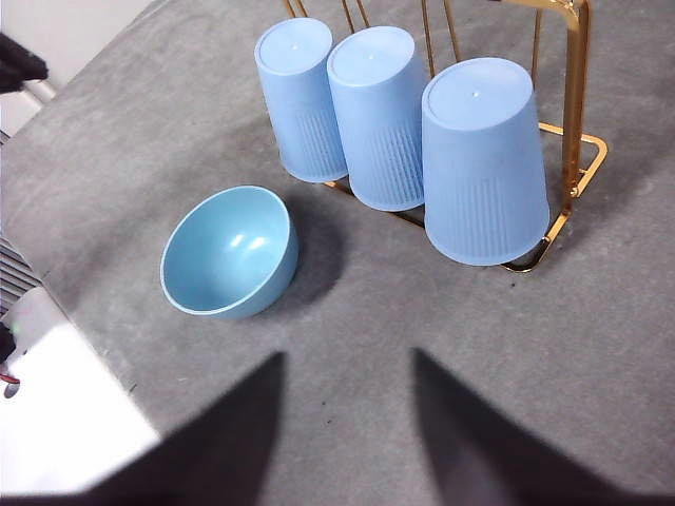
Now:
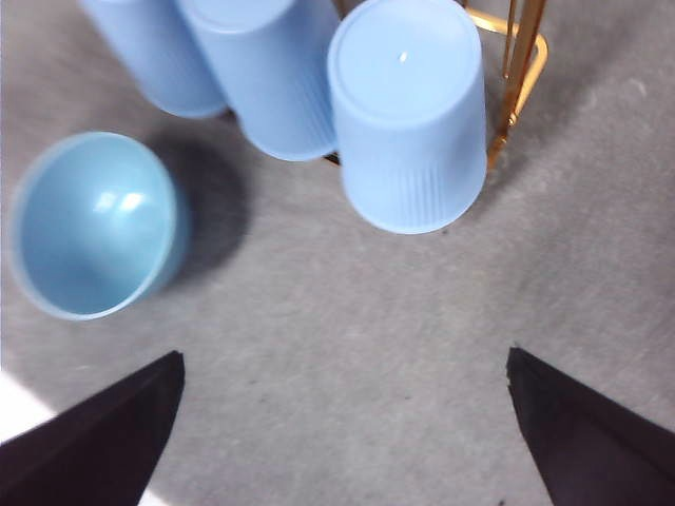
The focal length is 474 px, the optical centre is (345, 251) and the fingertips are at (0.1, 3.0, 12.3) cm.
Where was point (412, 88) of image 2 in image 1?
[481, 109]
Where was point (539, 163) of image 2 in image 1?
[601, 233]
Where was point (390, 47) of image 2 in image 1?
[467, 88]
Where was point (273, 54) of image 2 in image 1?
[384, 105]
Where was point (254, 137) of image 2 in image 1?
[358, 191]
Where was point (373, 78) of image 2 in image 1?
[453, 105]
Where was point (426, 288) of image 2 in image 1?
[493, 331]
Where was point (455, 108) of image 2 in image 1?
[512, 119]
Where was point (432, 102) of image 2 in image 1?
[494, 116]
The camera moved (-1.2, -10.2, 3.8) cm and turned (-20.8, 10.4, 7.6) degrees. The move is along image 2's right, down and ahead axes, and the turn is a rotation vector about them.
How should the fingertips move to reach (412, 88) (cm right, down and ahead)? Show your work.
Match in image 1: (481, 109)
Lens distortion: small
With the camera's turn undone = (481, 109) rotated by (20.8, -10.4, -7.6) degrees = (373, -118)
Parallax in y = -118 - 88 = -206 px
Pixels from centre = -118 - 251 = -369 px
Depth = (focal length * move down - pixels from centre * move ahead) / parallax = (474 * (-10.2) - (-369) * 3.8) / (-206) = (-4834.8 - (-1402.2)) / (-206) = -3432.6 / (-206) = 16.7 cm
Right of the camera = (x - centre x) * depth / focal length = (412 - 345) * 16.7 / 474 = 2.4 cm
Down from the camera = (y - centre y) * depth / focal length = (88 - 251) * 16.7 / 474 = -5.7 cm
From the fingertips = (right, down, depth) - fingertips = (2.4, -5.7, 16.7) - (0.1, 3.0, 12.3) = (2.3, -8.7, 4.4) cm
If I closed now, would that point be between the fingertips? no
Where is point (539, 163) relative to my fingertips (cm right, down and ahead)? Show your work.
Match in image 1: (601, 233)
Lens distortion: small
With the camera's turn undone = (601, 233) rotated by (20.8, -10.4, -7.6) degrees = (500, 29)
Parallax in y = 29 - 163 = -134 px
Pixels from centre = 29 - 251 = -222 px
Depth = (focal length * move down - pixels from centre * move ahead) / parallax = (474 * (-10.2) - (-222) * 3.8) / (-134) = (-4834.8 - (-843.6)) / (-134) = -3991.2 / (-134) = 29.8 cm
Right of the camera = (x - centre x) * depth / focal length = (539 - 345) * 29.8 / 474 = 12.2 cm
Down from the camera = (y - centre y) * depth / focal length = (163 - 251) * 29.8 / 474 = -5.5 cm
From the fingertips = (right, down, depth) - fingertips = (12.2, -5.5, 29.8) - (0.1, 3.0, 12.3) = (12.1, -8.5, 17.5) cm
If I closed now, would that point be between the fingertips? no
